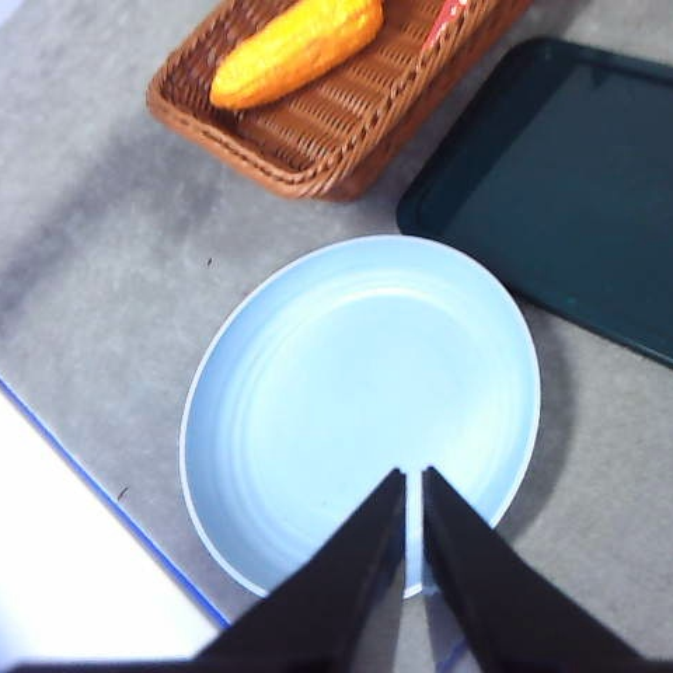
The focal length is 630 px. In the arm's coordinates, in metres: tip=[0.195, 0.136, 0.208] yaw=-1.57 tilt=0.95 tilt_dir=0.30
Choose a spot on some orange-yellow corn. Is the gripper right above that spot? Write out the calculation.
Orange-yellow corn: at (310, 38)
Going straight down, the gripper lands at: (568, 602)
Offset right in the picture ≈ -0.123 m
Offset up in the picture ≈ 0.350 m
Picture right, in the arm's axes = (cos(yaw), sin(yaw)) = (cos(-1.57), sin(-1.57)) = (0.001, -1.000)
Picture up, in the arm's axes = (-sin(yaw), cos(yaw)) = (1.000, 0.001)
Move = offset right × picture right + offset up × picture up = -0.123 × (0.001, -1.000) + 0.350 × (1.000, 0.001) = (0.350, 0.123) m
Goal = tip + move = (0.195, 0.136) + (0.350, 0.123) = (0.545, 0.259) m
Length of the move = √(0.350² + 0.123²) = 0.371 m
Lined up (within 0.02 m)? 0.371 ≥ 0.02, so no
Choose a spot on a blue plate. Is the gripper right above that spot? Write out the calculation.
Blue plate: at (379, 356)
Going straight down, the gripper lands at: (568, 602)
Offset right in the picture ≈ -0.089 m
Offset up in the picture ≈ 0.129 m
Picture right, in the arm's axes = (cos(yaw), sin(yaw)) = (cos(-1.57), sin(-1.57)) = (0.001, -1.000)
Picture up, in the arm's axes = (-sin(yaw), cos(yaw)) = (1.000, 0.001)
Move = offset right × picture right + offset up × picture up = -0.089 × (0.001, -1.000) + 0.129 × (1.000, 0.001) = (0.129, 0.089) m
Goal = tip + move = (0.195, 0.136) + (0.129, 0.089) = (0.324, 0.225) m
Length of the move = √(0.129² + 0.089²) = 0.157 m
Lined up (within 0.02 m)? 0.157 ≥ 0.02, so no
